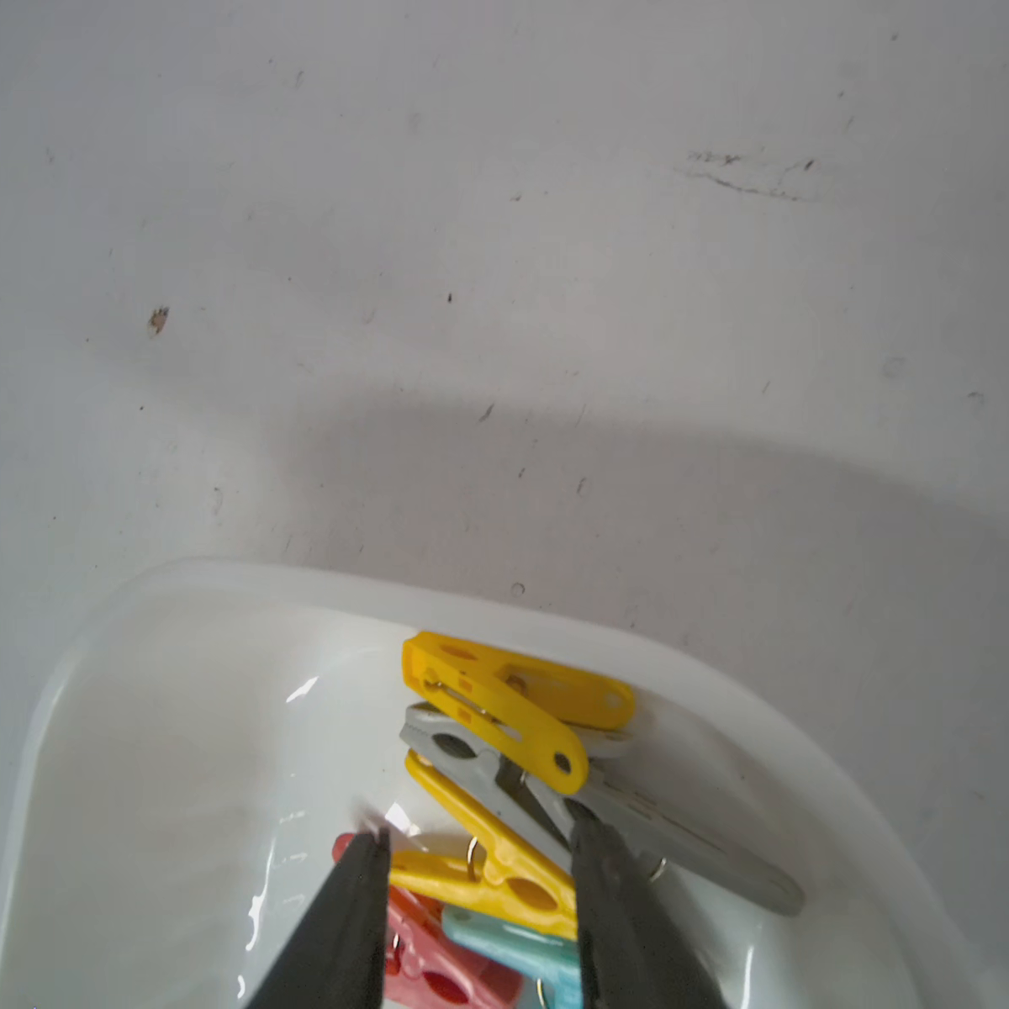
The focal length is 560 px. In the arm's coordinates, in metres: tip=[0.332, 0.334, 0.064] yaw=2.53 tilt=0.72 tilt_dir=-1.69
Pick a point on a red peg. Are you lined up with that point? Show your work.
Red peg: pixel (441, 975)
Spot straight below the gripper: (511, 783)
Error right in the picture: about -0.021 m
Error up in the picture: about -0.047 m
Picture right, in the arm's axes = (cos(yaw), sin(yaw)) = (cos(2.53), sin(2.53)) = (-0.819, 0.574)
Picture up, in the arm's axes = (-sin(yaw), cos(yaw)) = (-0.574, -0.819)
Move = error right * picture right + error up * picture up = -0.021 * (-0.819, 0.574) + (-0.047) * (-0.574, -0.819) = (0.044, 0.026) m
Target = tip + move = (0.332, 0.334) + (0.044, 0.026) = (0.376, 0.360) m
Distance to move = sqrt(0.044^2 + 0.026^2) = 0.051 m
Lined up (within 0.02 m)? 0.051 >= 0.02, so no
